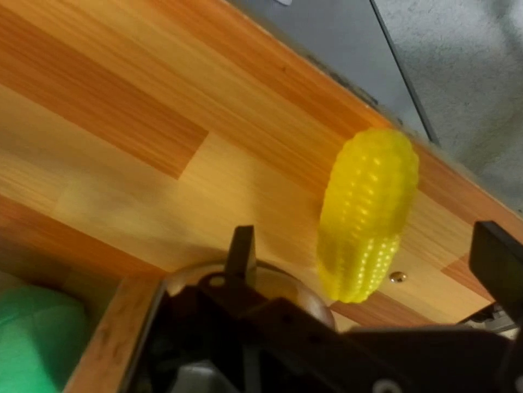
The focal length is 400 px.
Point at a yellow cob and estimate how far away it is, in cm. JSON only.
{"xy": [370, 191], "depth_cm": 14.2}
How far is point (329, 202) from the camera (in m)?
0.157
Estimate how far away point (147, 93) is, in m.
0.154
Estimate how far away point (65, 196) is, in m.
0.189
